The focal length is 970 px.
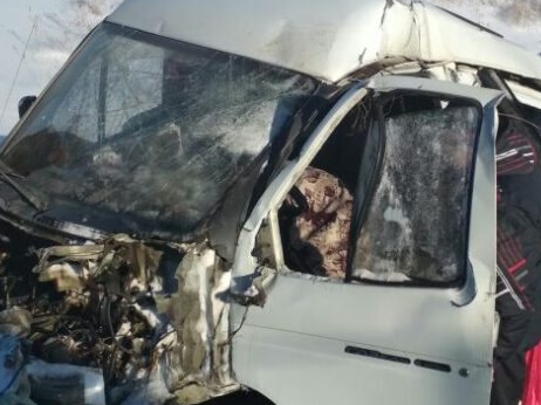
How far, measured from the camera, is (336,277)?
11.8 feet

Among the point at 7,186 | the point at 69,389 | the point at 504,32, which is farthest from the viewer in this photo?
the point at 504,32

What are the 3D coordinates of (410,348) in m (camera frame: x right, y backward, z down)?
(0.49, -3.39, 0.51)

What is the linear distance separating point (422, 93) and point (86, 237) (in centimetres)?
147

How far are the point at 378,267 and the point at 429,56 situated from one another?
4.46ft

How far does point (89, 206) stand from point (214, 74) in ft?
2.60

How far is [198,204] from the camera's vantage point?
3931 millimetres

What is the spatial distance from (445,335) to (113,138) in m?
1.81

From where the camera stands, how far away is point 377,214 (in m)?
3.67

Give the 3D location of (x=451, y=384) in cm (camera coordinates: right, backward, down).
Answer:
(63, -336, 64)

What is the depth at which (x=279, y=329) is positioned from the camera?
3.49 m

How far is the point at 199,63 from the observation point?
14.3ft

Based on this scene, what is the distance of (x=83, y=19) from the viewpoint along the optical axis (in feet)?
46.2

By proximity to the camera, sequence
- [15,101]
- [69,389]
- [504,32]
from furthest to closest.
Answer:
[504,32] → [15,101] → [69,389]

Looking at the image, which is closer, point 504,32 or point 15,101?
point 15,101

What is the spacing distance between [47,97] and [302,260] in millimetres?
1684

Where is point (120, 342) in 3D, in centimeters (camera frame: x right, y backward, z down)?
(-55, -364, 52)

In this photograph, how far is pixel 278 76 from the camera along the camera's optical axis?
418 cm

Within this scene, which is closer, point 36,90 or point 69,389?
point 69,389

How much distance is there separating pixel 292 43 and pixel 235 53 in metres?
0.26

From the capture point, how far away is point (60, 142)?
446cm

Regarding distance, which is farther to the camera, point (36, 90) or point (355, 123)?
point (36, 90)

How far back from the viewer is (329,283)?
11.6 feet
